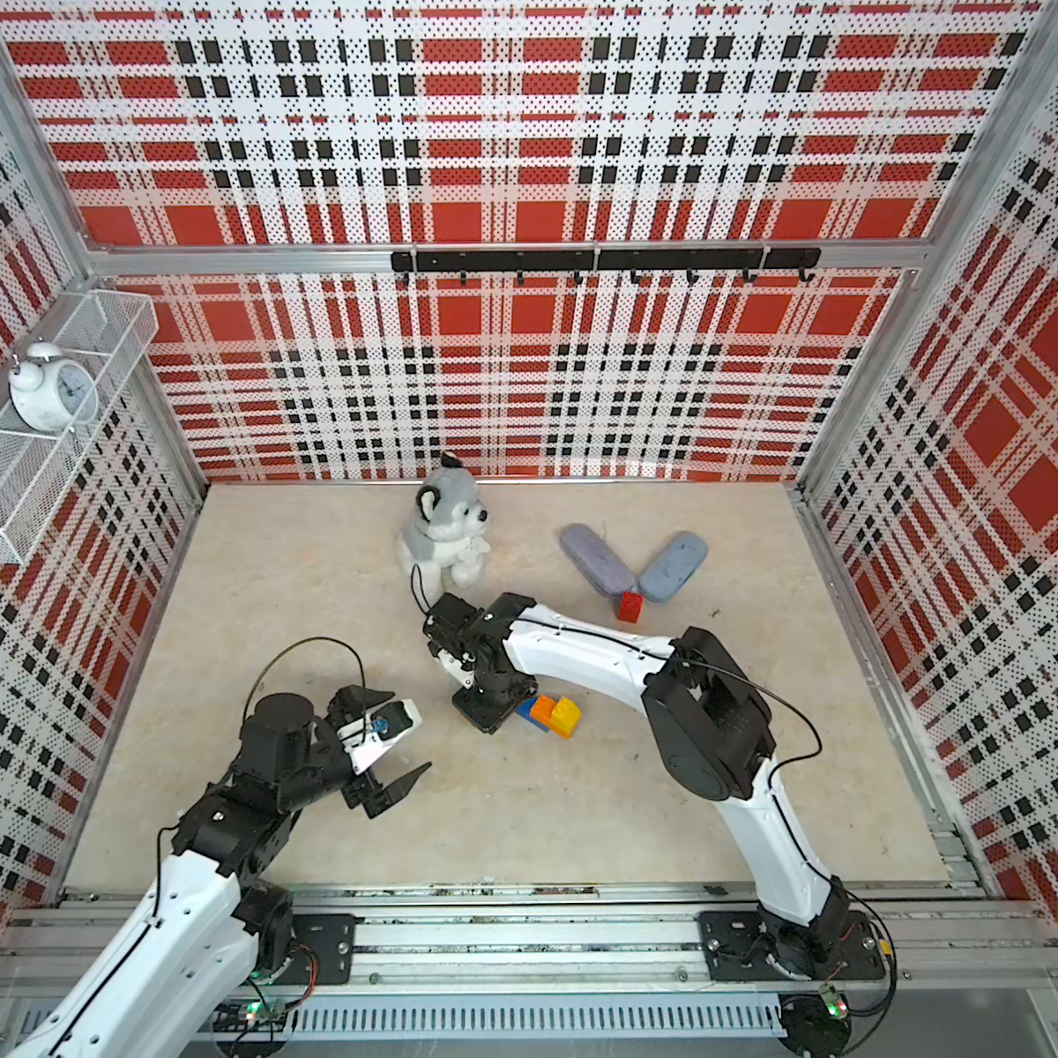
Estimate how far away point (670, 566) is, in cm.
107.6
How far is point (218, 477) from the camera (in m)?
1.263
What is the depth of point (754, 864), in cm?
62.7
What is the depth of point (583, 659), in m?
0.624
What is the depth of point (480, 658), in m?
0.699
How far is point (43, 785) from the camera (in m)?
0.833
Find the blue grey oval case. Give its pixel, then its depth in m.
(683, 553), 1.090 m
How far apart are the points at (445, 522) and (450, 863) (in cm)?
45.5
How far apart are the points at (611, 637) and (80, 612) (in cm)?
75.7
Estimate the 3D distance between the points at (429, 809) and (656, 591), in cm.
49.6
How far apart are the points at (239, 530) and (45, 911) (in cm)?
62.6
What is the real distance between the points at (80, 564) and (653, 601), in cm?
87.0
